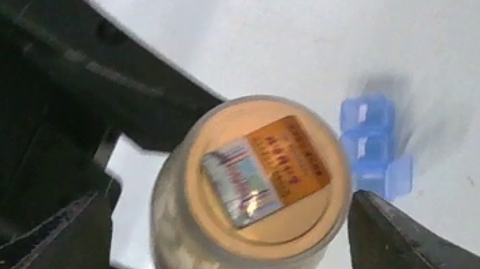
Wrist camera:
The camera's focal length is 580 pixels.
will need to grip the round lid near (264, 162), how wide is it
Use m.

About 0.037 metres.

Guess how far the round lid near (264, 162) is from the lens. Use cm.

That's 12.7 centimetres.

